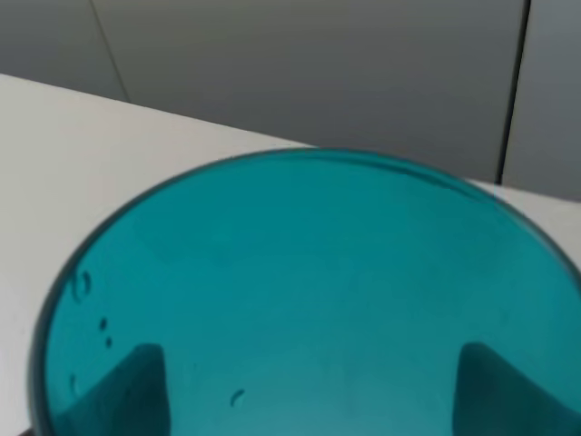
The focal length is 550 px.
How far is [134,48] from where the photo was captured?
1.677 feet

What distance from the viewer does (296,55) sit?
0.454 metres

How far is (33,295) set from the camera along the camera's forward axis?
0.881 ft

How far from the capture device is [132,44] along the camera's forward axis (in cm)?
50.8

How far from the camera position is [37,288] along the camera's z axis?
0.272 m

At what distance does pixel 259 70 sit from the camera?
0.477m
